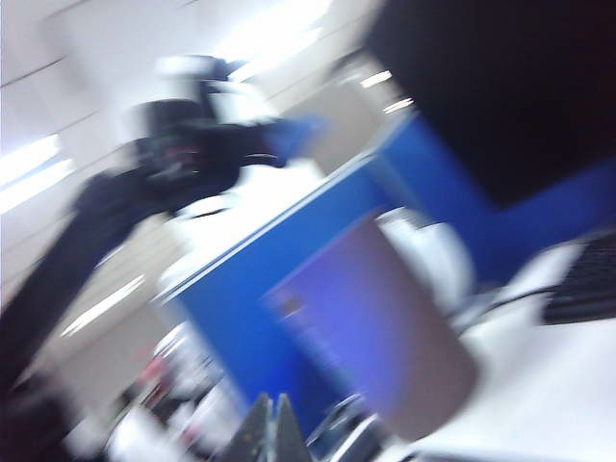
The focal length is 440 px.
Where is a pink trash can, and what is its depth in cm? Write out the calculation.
Location: (375, 328)
Opposite edges: (316, 254), (447, 420)
Apparent size = sqrt((447 - 316)^2 + (420 - 254)^2) = 211 px
Physical size: about 25.1 cm
Distance = focal length * physical size / apparent size = 440 * 25.1 / 211 = 52.3 cm
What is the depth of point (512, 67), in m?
0.53
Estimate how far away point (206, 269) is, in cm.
89.2
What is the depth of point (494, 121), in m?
0.59
